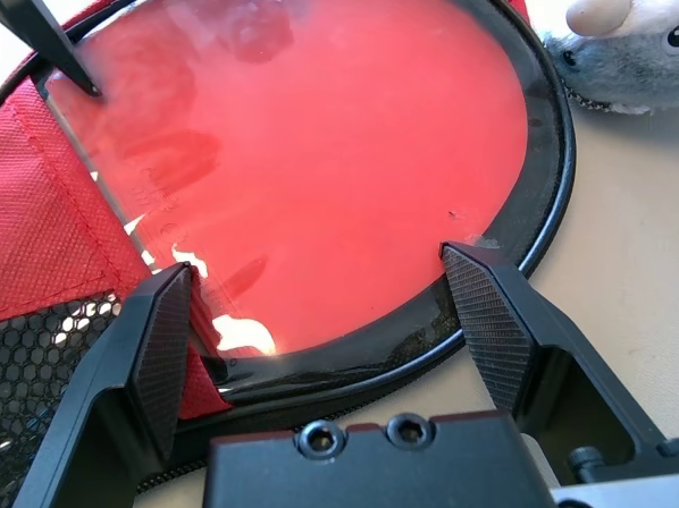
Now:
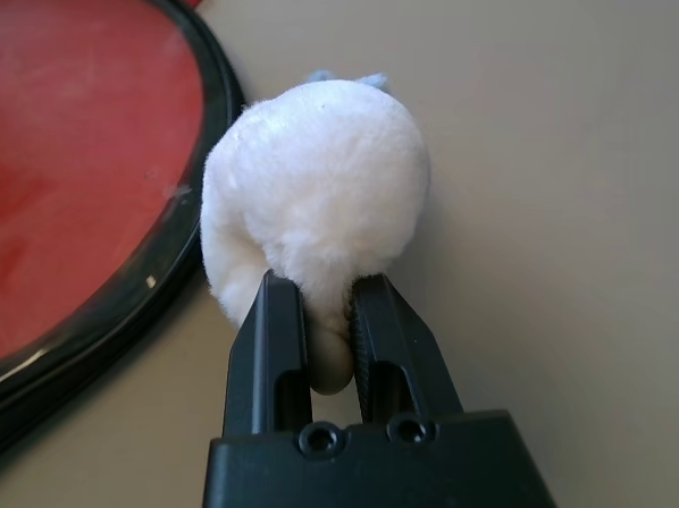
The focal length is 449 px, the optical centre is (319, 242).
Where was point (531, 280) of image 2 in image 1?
out of view
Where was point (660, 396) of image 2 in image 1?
out of view
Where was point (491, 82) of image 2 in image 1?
out of view
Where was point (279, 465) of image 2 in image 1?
on the gripper
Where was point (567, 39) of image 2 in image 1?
out of view
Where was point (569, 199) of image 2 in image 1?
out of view
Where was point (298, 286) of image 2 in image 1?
out of view
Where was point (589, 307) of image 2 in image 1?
out of view
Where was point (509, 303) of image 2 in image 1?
out of view
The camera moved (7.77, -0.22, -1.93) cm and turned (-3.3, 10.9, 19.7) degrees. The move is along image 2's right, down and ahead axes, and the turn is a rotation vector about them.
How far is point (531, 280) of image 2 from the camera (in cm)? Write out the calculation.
Same point in image 1: out of view, so can't triangulate
Estimated depth ≈ 15.9 cm
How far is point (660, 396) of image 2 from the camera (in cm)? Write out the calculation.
Same point in image 1: out of view, so can't triangulate
Estimated depth ≈ 14.9 cm
